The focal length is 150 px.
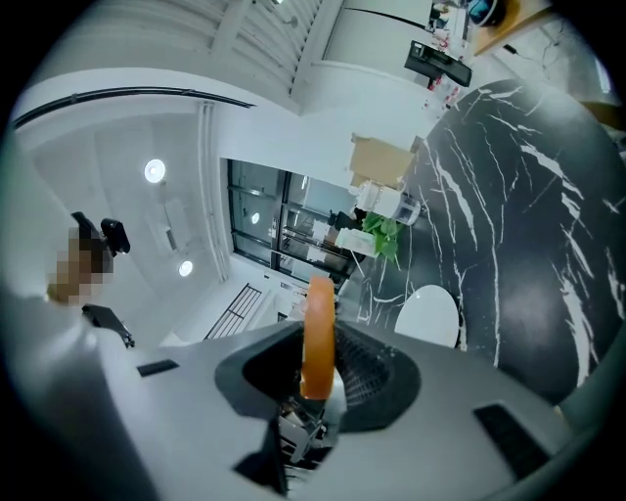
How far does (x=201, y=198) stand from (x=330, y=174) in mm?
3669

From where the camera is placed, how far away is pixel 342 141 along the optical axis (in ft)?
8.007

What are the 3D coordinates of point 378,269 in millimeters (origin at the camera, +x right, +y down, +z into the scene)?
(238, 78, 549)

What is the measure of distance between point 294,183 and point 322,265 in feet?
8.142

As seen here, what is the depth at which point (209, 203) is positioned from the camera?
3.677m

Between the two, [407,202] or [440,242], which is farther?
[407,202]

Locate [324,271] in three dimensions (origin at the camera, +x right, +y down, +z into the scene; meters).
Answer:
(0.230, 0.695, 4.604)

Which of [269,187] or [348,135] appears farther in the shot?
[269,187]

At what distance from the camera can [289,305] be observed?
556.8cm

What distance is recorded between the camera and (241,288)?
5.263m

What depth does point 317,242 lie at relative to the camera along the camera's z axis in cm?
418.9

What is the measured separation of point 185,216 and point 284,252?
10.391ft

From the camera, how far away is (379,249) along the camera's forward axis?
50.1 cm

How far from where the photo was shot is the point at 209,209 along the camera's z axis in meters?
3.764

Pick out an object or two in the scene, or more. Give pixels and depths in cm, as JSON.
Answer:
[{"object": "plate", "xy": [427, 315], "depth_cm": 20.0}, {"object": "slice", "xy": [318, 322], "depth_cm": 9.5}]

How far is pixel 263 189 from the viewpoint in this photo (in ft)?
12.355

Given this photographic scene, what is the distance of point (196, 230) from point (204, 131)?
2.862m

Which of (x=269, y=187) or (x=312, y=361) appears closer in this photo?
(x=312, y=361)
